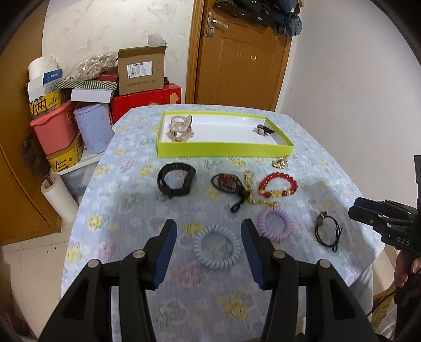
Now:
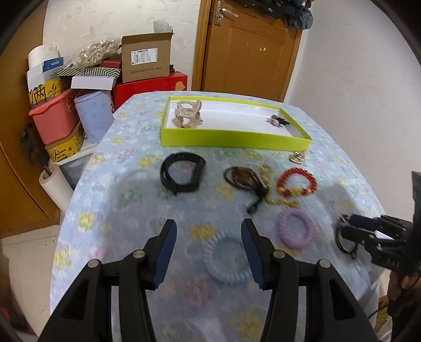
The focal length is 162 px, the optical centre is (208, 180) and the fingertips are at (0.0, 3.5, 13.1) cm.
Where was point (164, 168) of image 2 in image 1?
[161, 176]
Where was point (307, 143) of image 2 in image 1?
[290, 149]
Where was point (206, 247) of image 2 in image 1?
[196, 240]
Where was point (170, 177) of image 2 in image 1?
[166, 184]
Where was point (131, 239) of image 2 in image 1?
[135, 235]
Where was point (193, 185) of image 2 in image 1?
[184, 190]
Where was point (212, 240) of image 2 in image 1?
[201, 234]
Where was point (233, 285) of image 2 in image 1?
[218, 270]
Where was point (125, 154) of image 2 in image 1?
[126, 165]
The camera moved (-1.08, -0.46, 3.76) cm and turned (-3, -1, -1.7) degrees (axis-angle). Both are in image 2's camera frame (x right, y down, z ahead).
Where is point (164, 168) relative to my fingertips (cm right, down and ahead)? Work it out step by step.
Match in image 1: (161, 176)
Lens distortion: small
With the camera's turn undone = (161, 176) rotated by (3, 1, 1.7) degrees = (164, 166)
Shift in y = 166 − 168 = -2 px, too small to triangulate
Depth ≈ 19.3 cm
Right of the camera = (x − centre x) × depth / focal length = (164 − 208) × 19.3 / 162 = -5.2 cm
Down from the camera = (y − centre y) × depth / focal length = (168 − 180) × 19.3 / 162 = -1.4 cm
From the fingertips = (right, down, depth) − fingertips = (-5.2, -1.4, 19.3) − (0.0, 3.5, 13.1) = (-5.2, -4.9, 6.2) cm
Between the fingers? no
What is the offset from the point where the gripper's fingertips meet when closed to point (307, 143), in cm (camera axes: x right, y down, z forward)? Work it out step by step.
Match in image 1: (290, 149)
Lens distortion: too large to triangulate
Depth ≈ 26.9 cm
Right of the camera ≈ 19.5 cm
Down from the camera ≈ -7.3 cm
From the fingertips = (right, down, depth) − fingertips = (19.5, -7.3, 26.9) − (0.0, 3.5, 13.1) = (19.5, -10.8, 13.8) cm
Between the fingers? no
